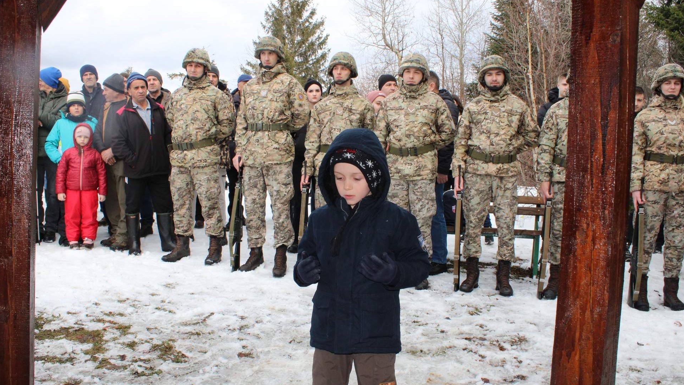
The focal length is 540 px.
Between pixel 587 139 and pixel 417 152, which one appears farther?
pixel 417 152

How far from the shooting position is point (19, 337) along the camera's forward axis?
2357 millimetres

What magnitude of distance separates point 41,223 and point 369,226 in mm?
6226

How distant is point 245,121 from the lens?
6.22 m

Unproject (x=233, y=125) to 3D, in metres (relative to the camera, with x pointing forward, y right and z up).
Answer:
(6.52, -1.30, 0.81)

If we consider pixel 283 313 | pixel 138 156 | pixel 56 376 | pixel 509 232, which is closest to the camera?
pixel 56 376

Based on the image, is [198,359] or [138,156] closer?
[198,359]

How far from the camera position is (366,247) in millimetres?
2491

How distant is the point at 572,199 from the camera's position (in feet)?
7.33

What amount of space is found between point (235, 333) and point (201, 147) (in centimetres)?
276

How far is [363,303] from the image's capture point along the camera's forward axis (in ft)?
7.96

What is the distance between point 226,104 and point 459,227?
10.0ft

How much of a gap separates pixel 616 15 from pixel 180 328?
364cm

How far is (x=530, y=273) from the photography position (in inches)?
252

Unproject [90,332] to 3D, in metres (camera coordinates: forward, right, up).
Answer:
(4.12, -1.92, -1.07)

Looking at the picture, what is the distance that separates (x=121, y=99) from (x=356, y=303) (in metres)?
6.02

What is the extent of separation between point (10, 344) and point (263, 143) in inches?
152

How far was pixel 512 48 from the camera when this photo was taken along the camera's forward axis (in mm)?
23906

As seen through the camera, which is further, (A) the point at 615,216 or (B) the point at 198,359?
(B) the point at 198,359

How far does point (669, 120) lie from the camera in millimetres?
5172

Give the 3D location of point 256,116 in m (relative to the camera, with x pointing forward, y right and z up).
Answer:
(6.06, -0.95, 0.85)

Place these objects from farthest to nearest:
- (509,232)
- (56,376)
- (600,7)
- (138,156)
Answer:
(138,156), (509,232), (56,376), (600,7)

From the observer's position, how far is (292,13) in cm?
3014
